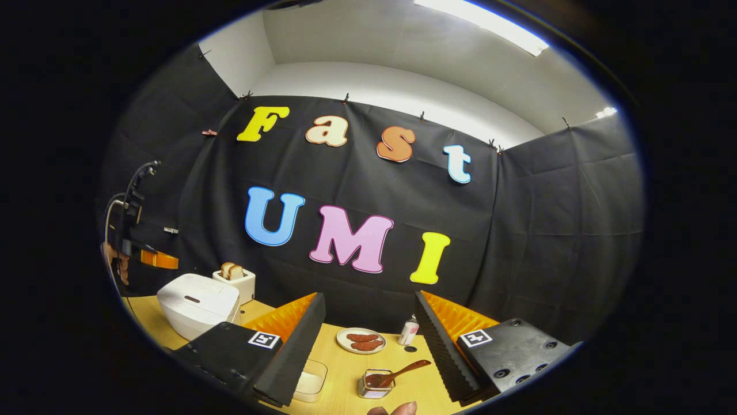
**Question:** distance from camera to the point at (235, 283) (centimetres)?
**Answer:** About 54.0 centimetres from the camera.

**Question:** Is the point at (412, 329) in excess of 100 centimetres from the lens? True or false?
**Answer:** false

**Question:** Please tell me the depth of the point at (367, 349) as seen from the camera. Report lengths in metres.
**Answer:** It's 0.504 metres away.

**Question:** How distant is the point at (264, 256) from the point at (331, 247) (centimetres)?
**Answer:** Estimated: 37.1 centimetres.

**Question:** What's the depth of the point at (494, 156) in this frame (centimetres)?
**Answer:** It's 106.5 centimetres away.

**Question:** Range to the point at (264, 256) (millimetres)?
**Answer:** 819 millimetres.

